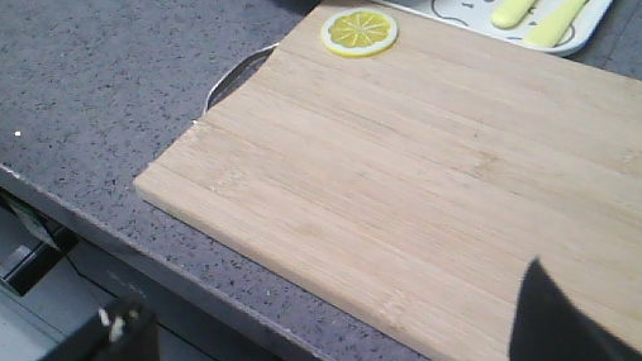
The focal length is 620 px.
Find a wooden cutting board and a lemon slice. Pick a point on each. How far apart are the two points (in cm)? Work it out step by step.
Wooden cutting board: pixel (399, 180), depth ≈ 38.1 cm
Lemon slice: pixel (356, 32), depth ≈ 47.4 cm
Offset in the image plane ≈ 11.2 cm
Depth offset = 47.4 − 38.1 = 9.3 cm
Straight-line distance = √(offset in the image plane² + depth offset²) = √(11.2² + 9.3²) = 14.6 cm
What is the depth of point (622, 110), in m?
0.401
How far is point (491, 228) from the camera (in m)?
0.352
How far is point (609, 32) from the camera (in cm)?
47.9
